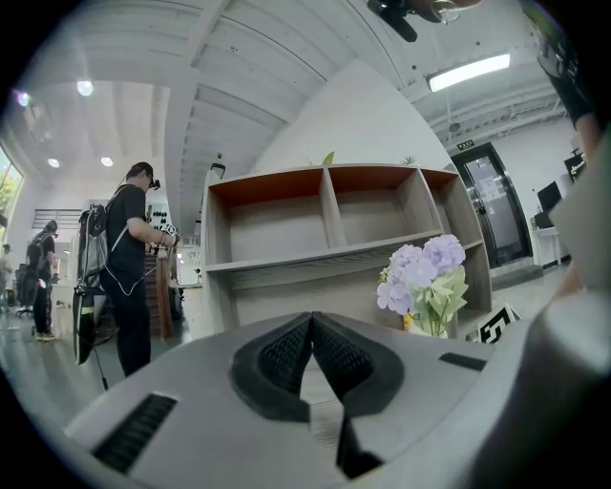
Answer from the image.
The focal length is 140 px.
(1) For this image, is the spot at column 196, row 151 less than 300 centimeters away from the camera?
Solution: Yes
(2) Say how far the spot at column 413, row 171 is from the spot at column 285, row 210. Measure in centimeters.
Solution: 42.6
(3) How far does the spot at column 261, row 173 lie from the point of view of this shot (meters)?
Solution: 0.318
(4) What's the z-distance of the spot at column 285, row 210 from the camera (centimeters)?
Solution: 43.3
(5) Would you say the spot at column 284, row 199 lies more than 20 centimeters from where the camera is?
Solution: Yes
